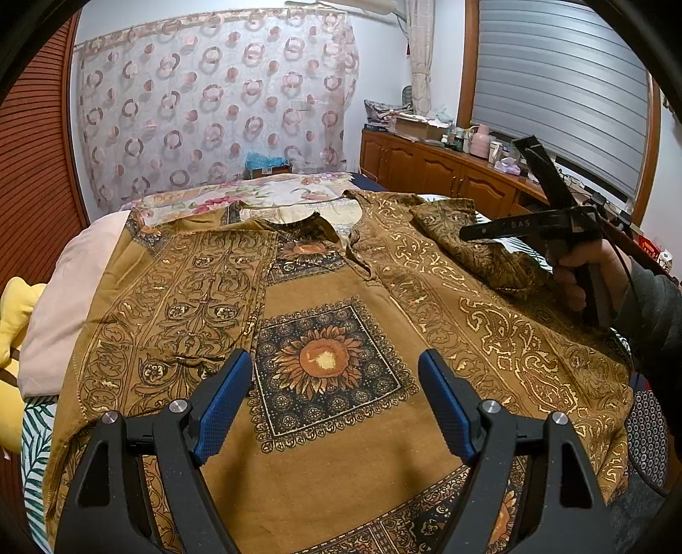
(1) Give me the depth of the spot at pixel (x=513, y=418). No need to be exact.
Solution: 6 cm
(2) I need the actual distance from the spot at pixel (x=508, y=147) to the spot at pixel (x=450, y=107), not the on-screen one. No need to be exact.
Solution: 61 cm
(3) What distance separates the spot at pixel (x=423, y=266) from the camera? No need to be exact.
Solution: 27 cm
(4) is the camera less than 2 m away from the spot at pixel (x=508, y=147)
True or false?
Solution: true
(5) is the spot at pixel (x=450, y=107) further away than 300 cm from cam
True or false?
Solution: false
